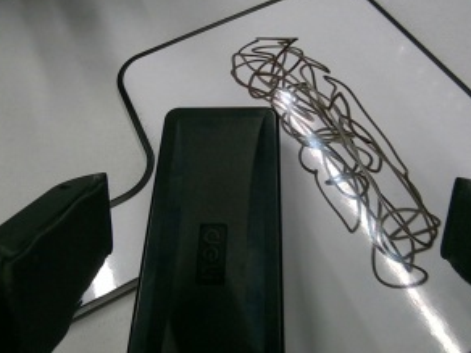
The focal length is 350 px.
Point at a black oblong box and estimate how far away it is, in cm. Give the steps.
Location: (210, 284)
Opposite edges: (147, 230), (279, 230)
Apparent size = 279 - 147 = 132 px
Actual size ~ 4.8 cm
Depth = focal length * actual size / apparent size = 350 * 4.8 / 132 = 12.7 cm
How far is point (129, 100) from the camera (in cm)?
19.2
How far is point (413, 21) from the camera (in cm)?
21.1
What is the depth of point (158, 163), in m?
0.140
